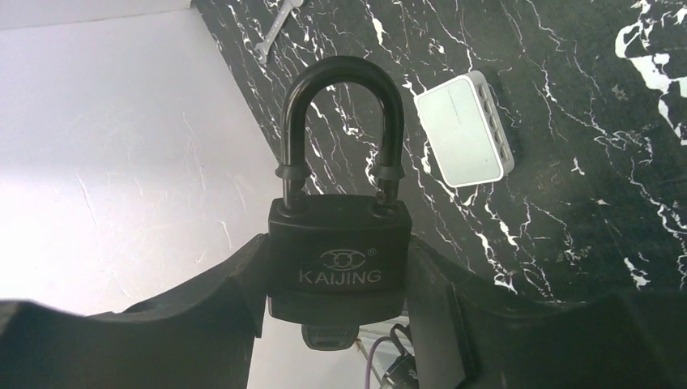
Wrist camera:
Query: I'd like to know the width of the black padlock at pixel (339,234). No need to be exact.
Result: Roughly 0.04 meters.
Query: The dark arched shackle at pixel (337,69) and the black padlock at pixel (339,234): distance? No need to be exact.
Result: Roughly 0.06 meters.
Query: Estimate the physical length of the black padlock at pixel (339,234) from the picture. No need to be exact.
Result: Roughly 0.10 meters.
